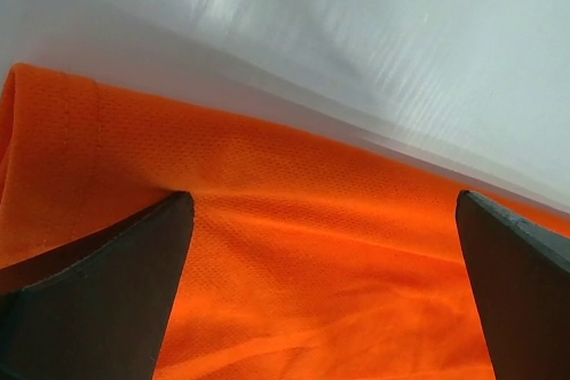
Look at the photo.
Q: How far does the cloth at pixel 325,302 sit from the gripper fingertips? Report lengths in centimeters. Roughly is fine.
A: 7 centimeters
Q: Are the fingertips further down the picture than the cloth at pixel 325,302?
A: no
